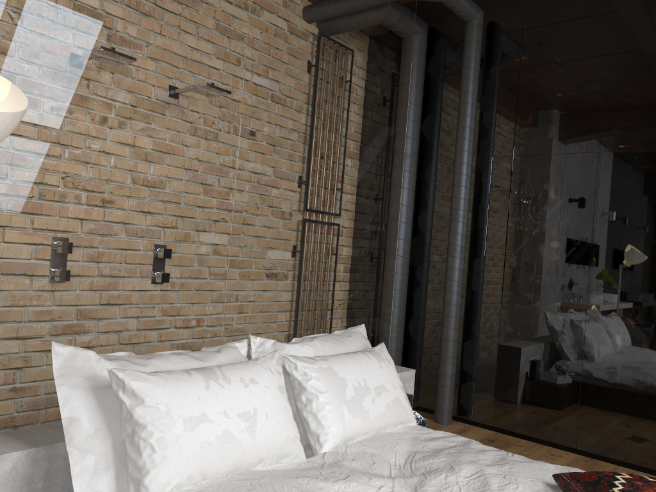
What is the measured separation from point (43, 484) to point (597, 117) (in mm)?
3748

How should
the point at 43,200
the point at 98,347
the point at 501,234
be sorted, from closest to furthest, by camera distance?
the point at 43,200, the point at 98,347, the point at 501,234

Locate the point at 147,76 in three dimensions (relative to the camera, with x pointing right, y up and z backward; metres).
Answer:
(-0.72, 0.67, -2.25)

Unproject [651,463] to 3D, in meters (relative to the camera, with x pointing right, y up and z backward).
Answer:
(1.99, -1.34, -3.49)

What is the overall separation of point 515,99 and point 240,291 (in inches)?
105

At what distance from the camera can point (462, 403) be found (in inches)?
170

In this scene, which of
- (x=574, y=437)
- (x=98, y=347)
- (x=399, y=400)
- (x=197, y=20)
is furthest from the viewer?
(x=574, y=437)

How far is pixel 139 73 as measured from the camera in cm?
222

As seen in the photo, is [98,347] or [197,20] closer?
[98,347]

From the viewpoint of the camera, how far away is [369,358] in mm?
2654

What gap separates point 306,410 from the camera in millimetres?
2297

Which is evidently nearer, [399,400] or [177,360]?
[177,360]

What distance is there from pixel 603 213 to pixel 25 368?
3441mm

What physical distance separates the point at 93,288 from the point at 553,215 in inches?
121

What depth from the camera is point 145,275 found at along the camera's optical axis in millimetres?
2289

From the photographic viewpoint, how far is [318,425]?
2.27 metres

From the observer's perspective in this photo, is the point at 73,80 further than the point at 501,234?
No

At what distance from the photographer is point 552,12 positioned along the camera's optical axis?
4.06 meters

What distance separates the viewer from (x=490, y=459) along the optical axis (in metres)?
2.26

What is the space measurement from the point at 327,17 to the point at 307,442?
217 centimetres

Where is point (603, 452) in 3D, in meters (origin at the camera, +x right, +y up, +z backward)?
(1.78, -1.33, -3.67)

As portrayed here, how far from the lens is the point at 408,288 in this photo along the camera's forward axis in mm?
4670

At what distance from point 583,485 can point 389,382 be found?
95cm
